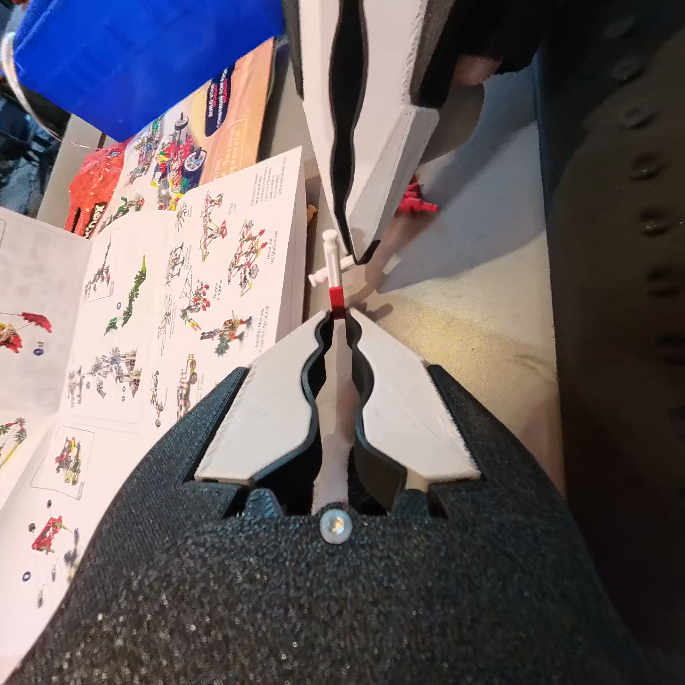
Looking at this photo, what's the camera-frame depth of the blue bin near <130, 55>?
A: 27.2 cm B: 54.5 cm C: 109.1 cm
A

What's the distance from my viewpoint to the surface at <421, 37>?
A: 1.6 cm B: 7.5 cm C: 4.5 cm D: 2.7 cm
B

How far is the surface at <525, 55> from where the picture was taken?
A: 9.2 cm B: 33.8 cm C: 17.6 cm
A

